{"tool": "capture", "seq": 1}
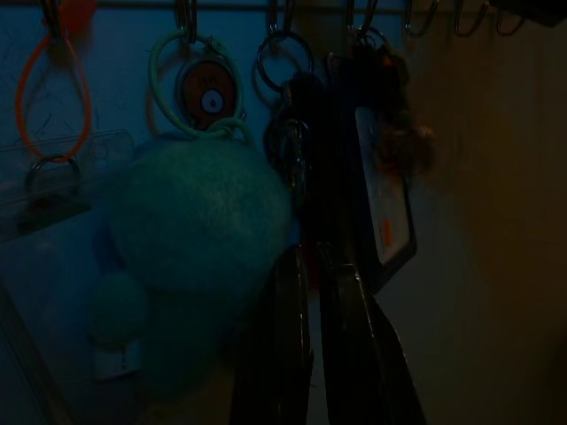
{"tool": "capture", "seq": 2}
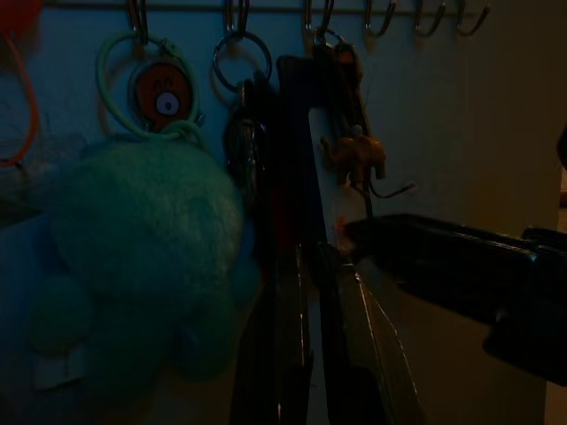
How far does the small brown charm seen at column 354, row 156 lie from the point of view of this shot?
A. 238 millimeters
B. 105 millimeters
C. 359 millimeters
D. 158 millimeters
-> D. 158 millimeters
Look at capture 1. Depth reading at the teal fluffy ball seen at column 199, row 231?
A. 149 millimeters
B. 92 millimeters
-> B. 92 millimeters
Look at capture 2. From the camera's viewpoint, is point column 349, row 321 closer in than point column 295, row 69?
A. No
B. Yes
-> B. Yes
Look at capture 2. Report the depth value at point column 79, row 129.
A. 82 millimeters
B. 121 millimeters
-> B. 121 millimeters
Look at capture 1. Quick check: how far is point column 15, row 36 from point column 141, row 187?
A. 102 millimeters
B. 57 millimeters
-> B. 57 millimeters
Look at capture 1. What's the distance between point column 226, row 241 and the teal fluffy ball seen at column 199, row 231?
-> 7 millimeters
